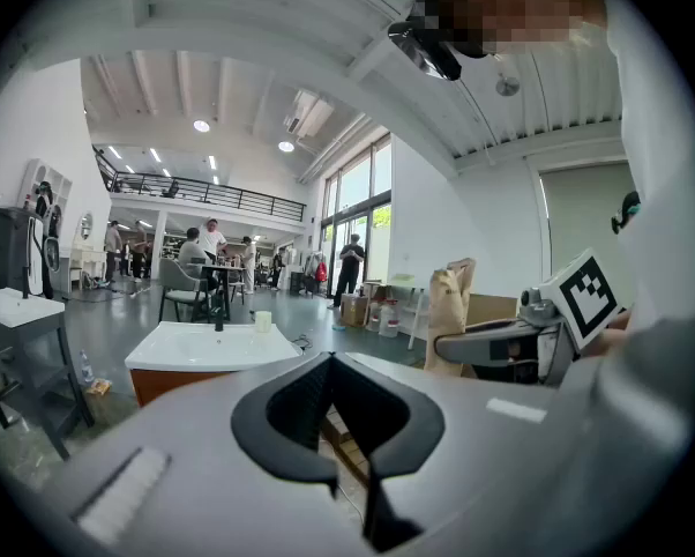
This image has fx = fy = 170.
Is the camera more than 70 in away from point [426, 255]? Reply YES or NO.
YES.
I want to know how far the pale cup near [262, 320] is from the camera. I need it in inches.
The depth is 34.5 in.
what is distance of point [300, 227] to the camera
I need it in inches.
277.0 in.
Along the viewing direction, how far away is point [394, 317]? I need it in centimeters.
249.7 cm, roughly.
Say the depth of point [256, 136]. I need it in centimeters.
515.6 cm from the camera.
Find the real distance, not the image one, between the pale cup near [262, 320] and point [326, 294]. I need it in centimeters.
I get 493.0 cm.
